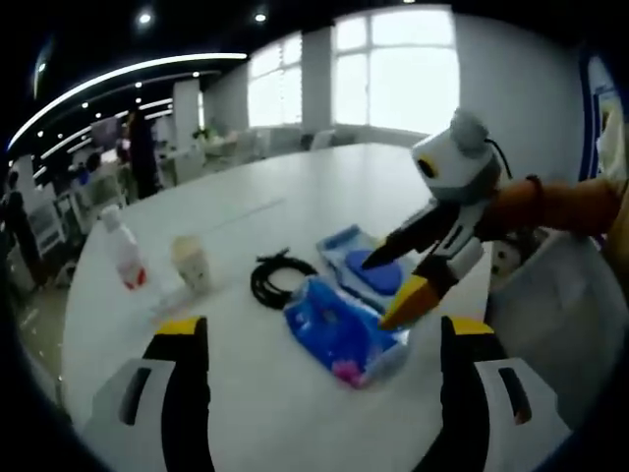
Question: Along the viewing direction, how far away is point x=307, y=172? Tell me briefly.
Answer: Point x=307, y=172 is at a depth of 881 mm.

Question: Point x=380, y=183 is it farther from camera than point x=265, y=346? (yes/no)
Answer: Yes

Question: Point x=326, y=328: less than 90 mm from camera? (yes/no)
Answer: No

